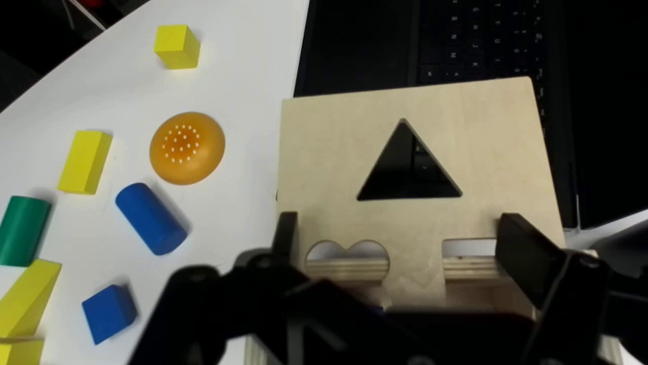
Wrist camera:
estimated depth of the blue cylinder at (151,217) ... 30.3 cm.
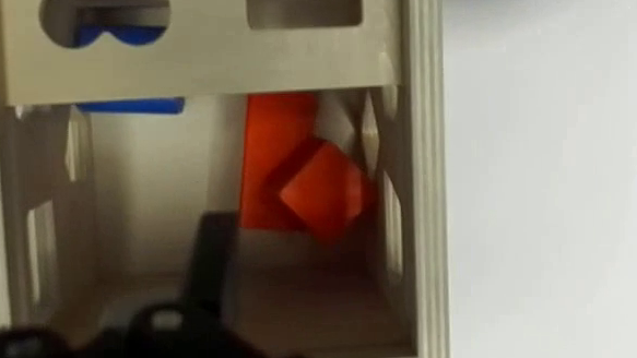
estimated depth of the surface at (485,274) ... 39.7 cm.
